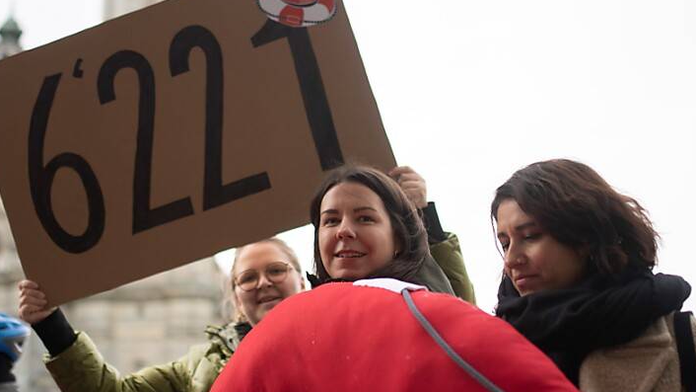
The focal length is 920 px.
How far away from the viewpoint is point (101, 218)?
3.09 m

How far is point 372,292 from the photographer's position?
5.10ft

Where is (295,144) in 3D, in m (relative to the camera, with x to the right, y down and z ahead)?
(-0.18, -0.17, 3.13)

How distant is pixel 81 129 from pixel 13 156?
0.25 m

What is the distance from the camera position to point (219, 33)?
3177mm

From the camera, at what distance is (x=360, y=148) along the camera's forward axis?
3.09 meters

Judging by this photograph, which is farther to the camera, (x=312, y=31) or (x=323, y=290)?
(x=312, y=31)

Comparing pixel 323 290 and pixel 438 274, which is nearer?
pixel 323 290

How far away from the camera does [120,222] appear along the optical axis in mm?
3088

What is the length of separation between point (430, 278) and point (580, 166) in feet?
1.41

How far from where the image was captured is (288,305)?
169 centimetres

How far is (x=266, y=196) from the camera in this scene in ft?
10.1

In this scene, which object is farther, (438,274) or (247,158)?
(247,158)

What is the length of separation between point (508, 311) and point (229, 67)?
1610mm

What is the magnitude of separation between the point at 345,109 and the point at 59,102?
39.7 inches

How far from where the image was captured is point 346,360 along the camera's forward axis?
1.48 m

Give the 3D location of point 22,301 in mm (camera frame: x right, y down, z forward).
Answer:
(-1077, 350, 2990)

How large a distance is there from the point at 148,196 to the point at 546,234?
1595 millimetres

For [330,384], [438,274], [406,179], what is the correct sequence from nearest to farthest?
[330,384]
[438,274]
[406,179]

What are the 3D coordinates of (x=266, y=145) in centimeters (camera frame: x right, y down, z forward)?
(-28, -17, 312)

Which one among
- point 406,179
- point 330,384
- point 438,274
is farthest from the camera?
point 406,179

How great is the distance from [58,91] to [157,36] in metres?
0.40

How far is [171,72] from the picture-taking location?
10.4 feet
